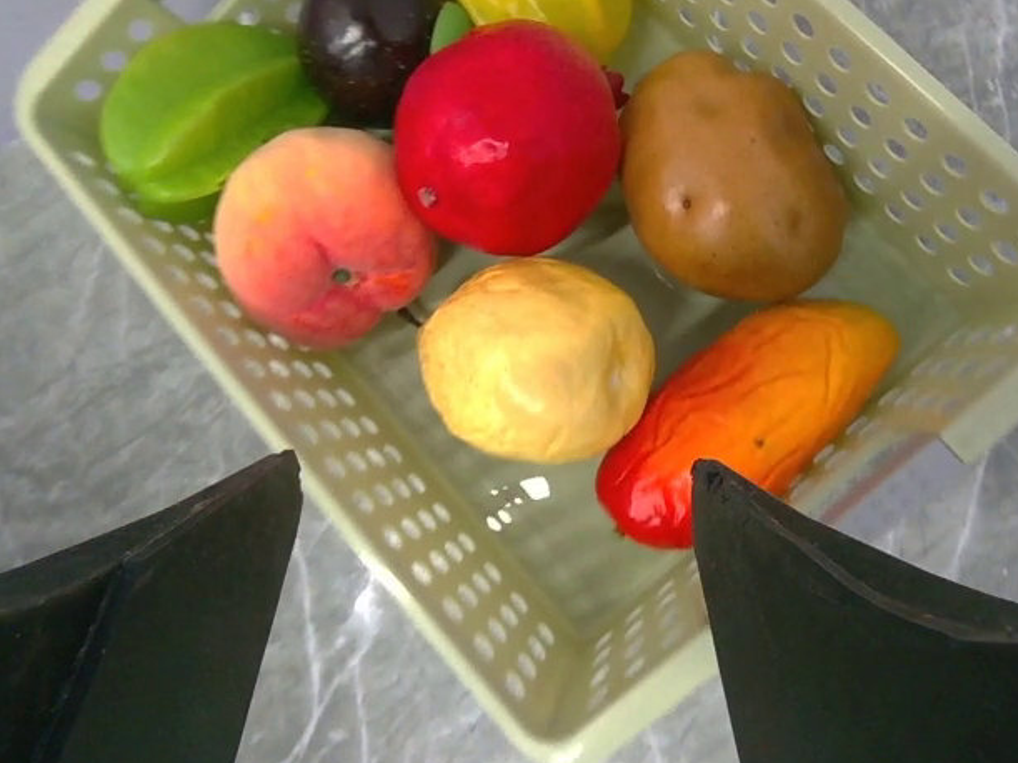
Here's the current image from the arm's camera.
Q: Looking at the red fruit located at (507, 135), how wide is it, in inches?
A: 2.9 inches
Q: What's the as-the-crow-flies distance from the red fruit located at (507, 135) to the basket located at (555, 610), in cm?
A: 17.8 centimeters
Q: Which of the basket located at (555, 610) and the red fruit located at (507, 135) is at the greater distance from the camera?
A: the basket
